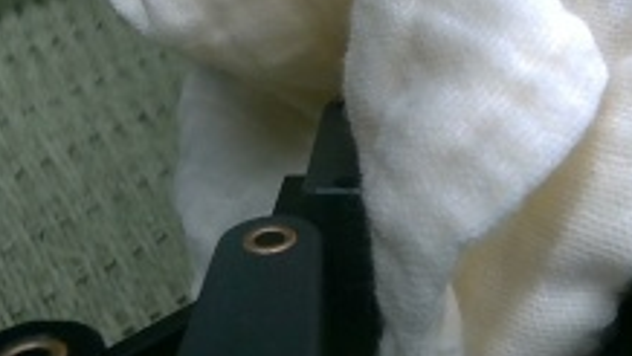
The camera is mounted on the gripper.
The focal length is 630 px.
The camera's distance to point (85, 10) is greater than its distance to point (546, 128) by 9.0 inches.
Going straight from point (546, 128) to point (534, 50) covers 0.3 inches.
Point (497, 120) appears at a camera distance of 2.6 inches.
The vector from point (85, 10) to point (502, 123) has a length of 10.6 inches.
The image puts point (137, 120) at a depth of 10.7 inches.
The Euclidean distance from point (137, 120) to point (497, 120) measures 8.9 inches.
